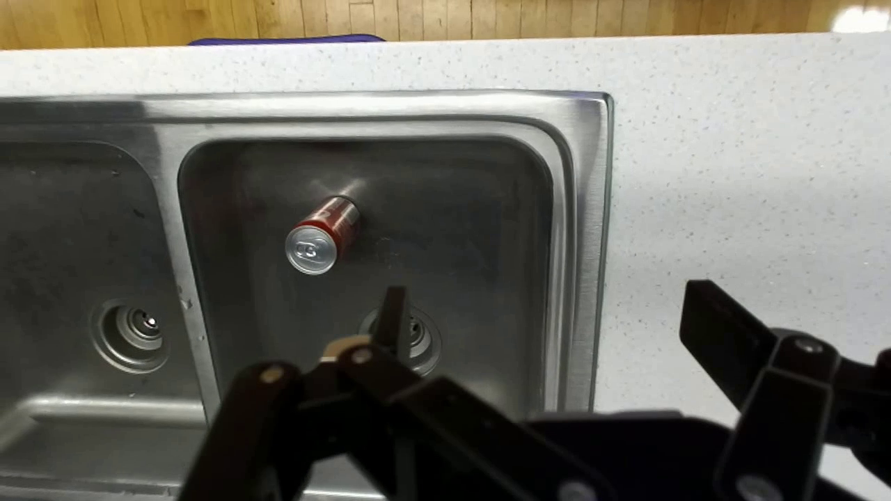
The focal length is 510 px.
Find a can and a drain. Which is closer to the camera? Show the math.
Can: pixel (320, 239), depth ≈ 51.8 cm
Drain: pixel (128, 339), depth ≈ 73.7 cm
Compare the depths: 51.8 < 73.7
Closer: can
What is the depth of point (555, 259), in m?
0.48
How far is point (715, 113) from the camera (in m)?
0.42
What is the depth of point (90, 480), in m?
0.65
